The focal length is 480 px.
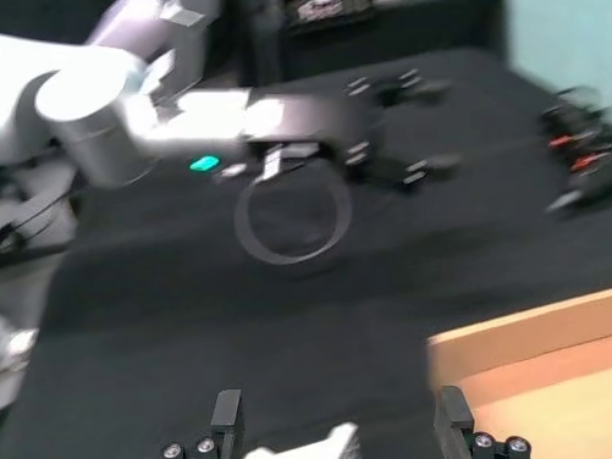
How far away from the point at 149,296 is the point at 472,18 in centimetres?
103.9

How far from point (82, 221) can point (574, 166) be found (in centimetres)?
49.0

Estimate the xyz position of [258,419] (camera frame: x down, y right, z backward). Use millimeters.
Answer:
(117, -29, -295)

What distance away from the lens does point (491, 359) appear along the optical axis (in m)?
0.292

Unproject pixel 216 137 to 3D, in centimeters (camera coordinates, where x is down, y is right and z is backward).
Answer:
(-6.5, -6.3, -34.1)

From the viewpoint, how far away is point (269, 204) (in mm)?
477

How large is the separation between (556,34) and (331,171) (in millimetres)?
748

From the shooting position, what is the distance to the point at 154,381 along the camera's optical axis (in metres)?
0.328

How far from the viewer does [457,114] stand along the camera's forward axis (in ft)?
1.916

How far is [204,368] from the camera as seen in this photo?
332mm

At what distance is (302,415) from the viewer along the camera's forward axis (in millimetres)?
293

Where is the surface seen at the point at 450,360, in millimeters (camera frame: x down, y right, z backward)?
(78, 85, -284)

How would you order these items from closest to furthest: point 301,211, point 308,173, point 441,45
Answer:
point 301,211
point 308,173
point 441,45

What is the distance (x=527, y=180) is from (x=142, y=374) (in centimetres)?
37.7

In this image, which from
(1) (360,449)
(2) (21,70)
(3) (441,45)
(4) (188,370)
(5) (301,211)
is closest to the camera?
(1) (360,449)

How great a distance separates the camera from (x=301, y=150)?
34.7 cm

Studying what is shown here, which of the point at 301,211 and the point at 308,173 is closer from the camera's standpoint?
the point at 301,211

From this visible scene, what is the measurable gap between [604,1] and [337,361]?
0.868m

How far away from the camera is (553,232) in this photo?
39.4cm

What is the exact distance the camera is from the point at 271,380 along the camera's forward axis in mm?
316

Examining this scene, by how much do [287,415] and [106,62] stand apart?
28.3 centimetres

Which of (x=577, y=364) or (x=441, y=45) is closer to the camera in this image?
(x=577, y=364)

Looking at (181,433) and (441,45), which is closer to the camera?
(181,433)
